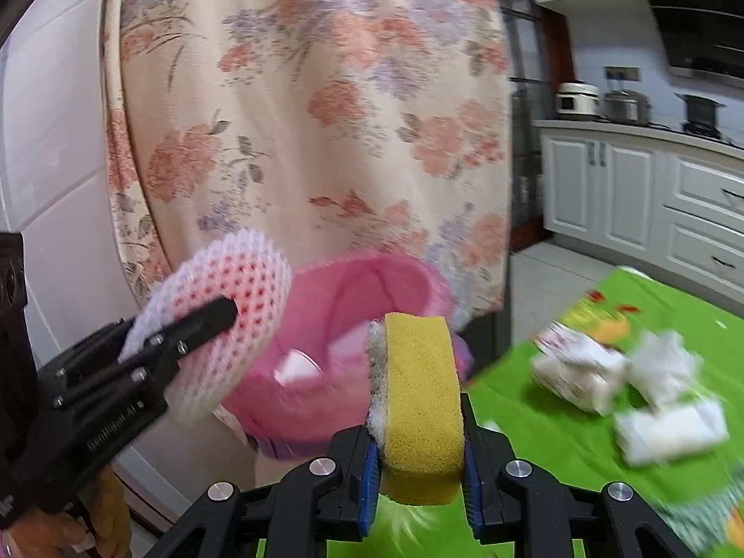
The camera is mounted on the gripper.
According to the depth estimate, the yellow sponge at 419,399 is 10.0 centimeters from the camera.
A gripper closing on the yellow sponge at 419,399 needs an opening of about 2.8 centimeters.
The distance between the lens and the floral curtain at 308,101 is 37.5 centimeters.
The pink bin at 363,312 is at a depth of 43.9 centimeters.
